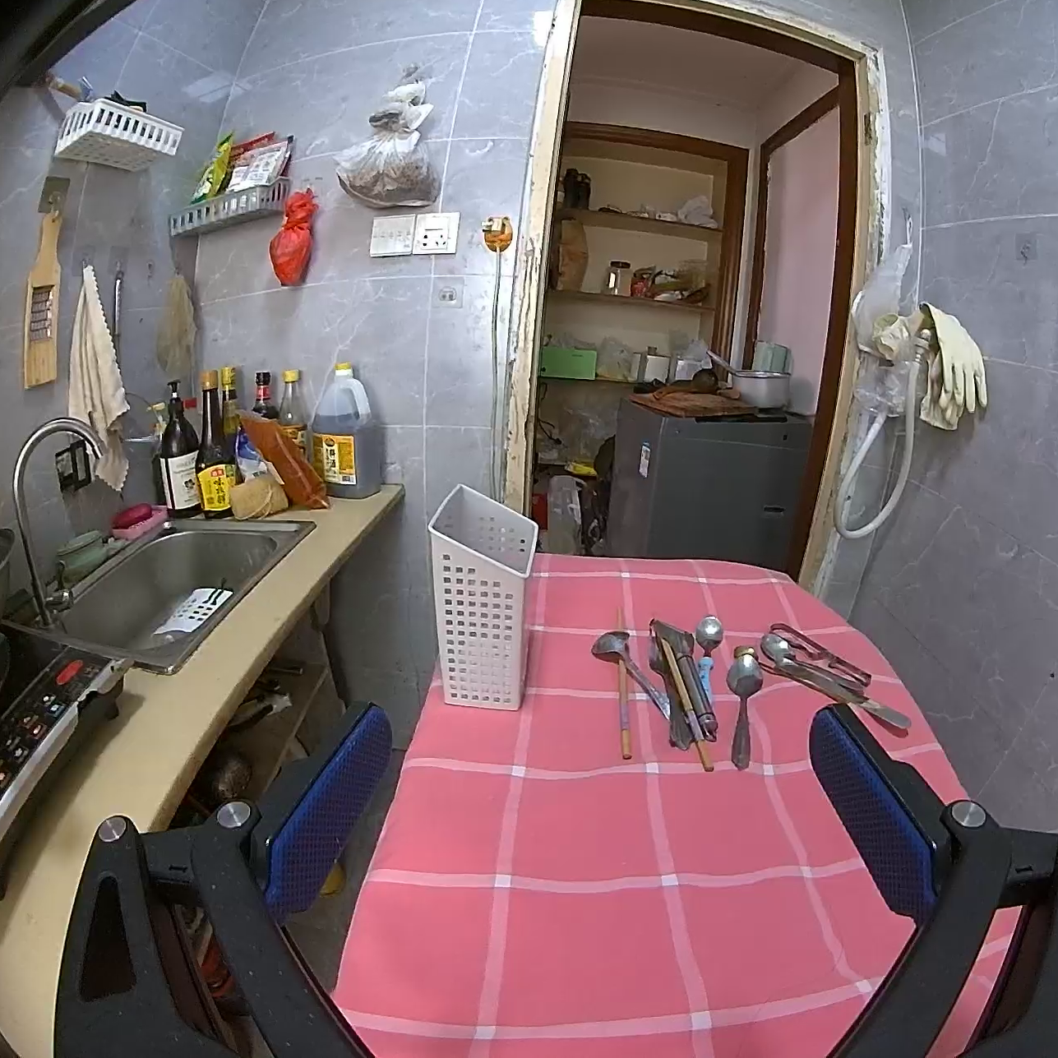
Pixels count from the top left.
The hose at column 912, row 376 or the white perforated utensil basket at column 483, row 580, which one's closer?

white perforated utensil basket

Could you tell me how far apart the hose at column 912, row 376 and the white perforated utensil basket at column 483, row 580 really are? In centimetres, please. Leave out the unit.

87.5

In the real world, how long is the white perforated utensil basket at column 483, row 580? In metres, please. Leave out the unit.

0.190

